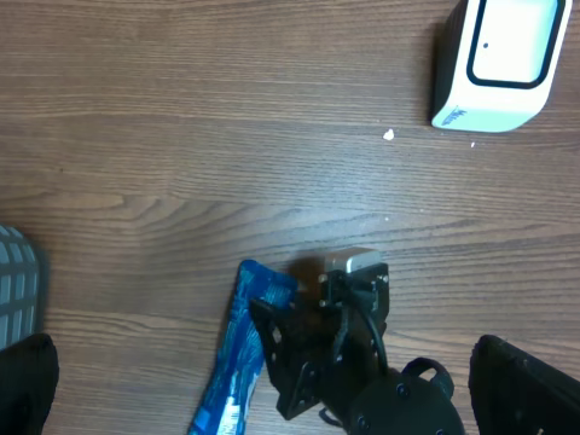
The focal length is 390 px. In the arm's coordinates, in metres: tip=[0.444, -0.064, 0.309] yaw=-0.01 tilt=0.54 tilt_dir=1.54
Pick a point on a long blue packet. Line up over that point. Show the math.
Long blue packet: pixel (265, 284)
Spot straight below the gripper: (252, 278)
Error right in the image ≈ 0.012 m
Error up in the image ≈ -0.004 m
Image right, in the arm's axes = (cos(yaw), sin(yaw)) = (cos(-0.01), sin(-0.01)) = (1.000, -0.010)
Image up, in the arm's axes = (-sin(yaw), cos(yaw)) = (0.010, 1.000)
Move = error right · image right + error up · image up = 0.012 · (1.000, -0.010) + (-0.004) · (0.010, 1.000) = (0.012, -0.004) m
Target = tip + move = (0.444, -0.064) + (0.012, -0.004) = (0.456, -0.068) m
Length of the move = √(0.012² + (-0.004)²) = 0.013 m
Lined up to begin with (within 0.02 m)? 0.013 < 0.02, so yes
